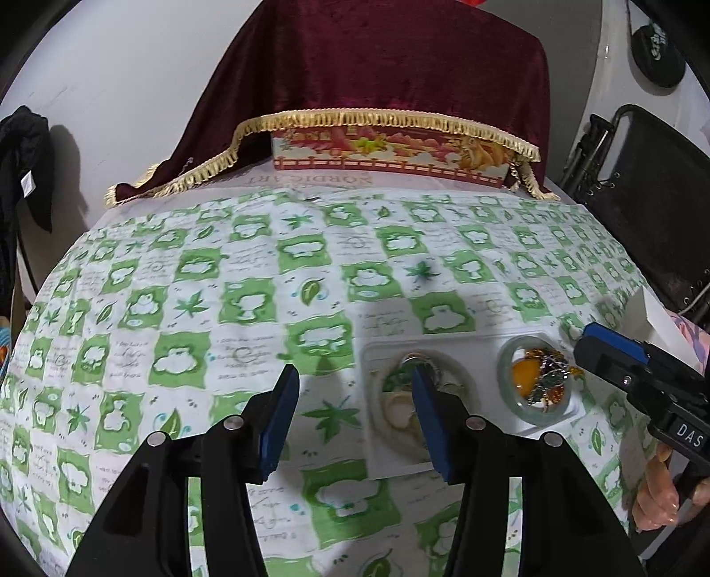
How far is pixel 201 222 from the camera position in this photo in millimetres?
253

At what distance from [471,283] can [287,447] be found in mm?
188

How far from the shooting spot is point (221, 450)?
2.41 inches

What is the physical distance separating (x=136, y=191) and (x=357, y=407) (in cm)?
43.7

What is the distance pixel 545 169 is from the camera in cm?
38.8

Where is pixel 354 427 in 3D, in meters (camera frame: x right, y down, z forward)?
(-0.001, 0.068, 0.137)

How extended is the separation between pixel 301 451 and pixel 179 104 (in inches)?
27.38

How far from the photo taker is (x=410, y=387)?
0.494 feet

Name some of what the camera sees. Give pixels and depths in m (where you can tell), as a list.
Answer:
- maroon velvet cloth [377, 58]
- black folding chair [644, 200]
- jade bangle [504, 377]
- decorated box [391, 156]: 0.372 m
- white two-cup tray [444, 344]: 0.176 m
- white card [652, 311]

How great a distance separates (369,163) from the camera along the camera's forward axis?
38.0 centimetres

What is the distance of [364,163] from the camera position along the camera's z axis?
379mm

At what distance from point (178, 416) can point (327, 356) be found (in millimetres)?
101

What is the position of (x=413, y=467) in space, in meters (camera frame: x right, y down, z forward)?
(0.031, 0.090, 0.126)

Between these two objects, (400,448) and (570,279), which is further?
(570,279)

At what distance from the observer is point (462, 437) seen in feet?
0.238

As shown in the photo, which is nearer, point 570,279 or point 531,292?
point 531,292

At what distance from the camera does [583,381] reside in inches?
6.58

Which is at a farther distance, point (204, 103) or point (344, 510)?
point (204, 103)
